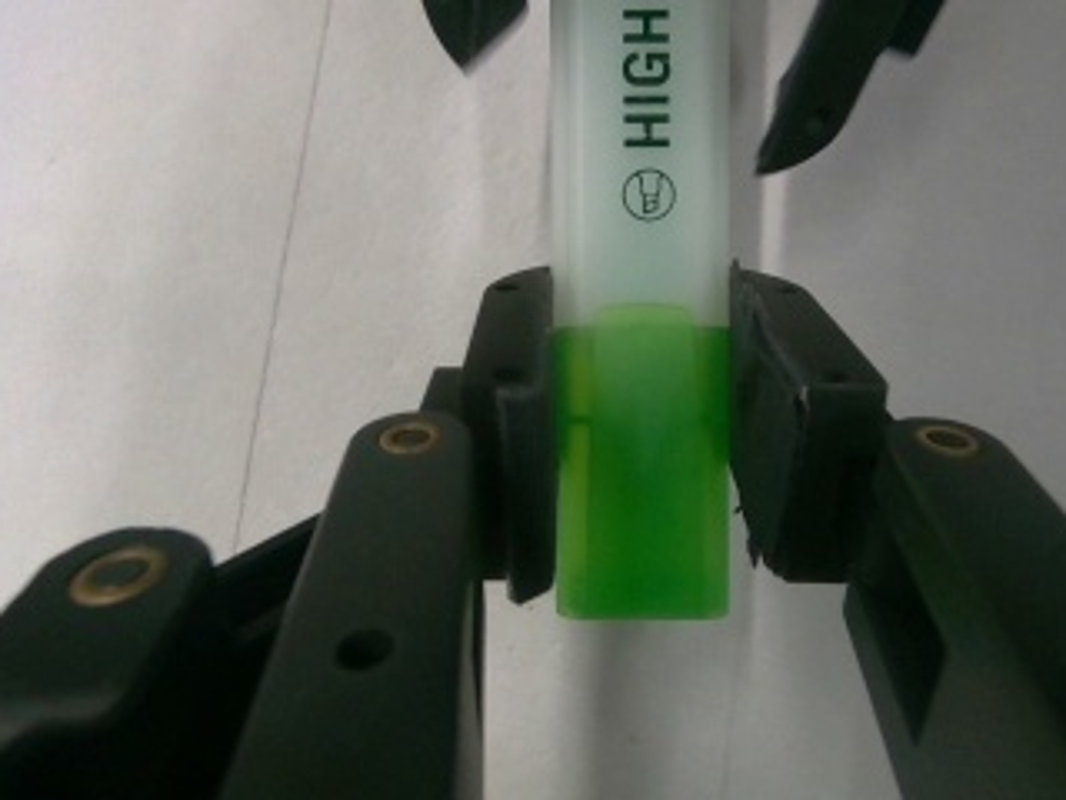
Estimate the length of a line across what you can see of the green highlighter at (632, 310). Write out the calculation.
Real span ≈ 2.2 cm
Endpoints: (554, 310), (727, 310)
Span in pixels = 727 − 554 = 173 px
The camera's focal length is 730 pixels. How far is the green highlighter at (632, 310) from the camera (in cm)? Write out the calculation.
Distance from the camera = focal length × real span ÷ span in pixels = 730 × 2.2 ÷ 173 = 9.3 cm
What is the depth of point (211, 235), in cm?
14.2
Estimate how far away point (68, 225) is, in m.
0.145
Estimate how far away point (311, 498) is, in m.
0.134
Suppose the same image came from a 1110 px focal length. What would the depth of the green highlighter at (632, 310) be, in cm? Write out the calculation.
Distance from the camera = focal length × real span ÷ span in pixels = 1110 × 2.2 ÷ 173 = 14.1 cm
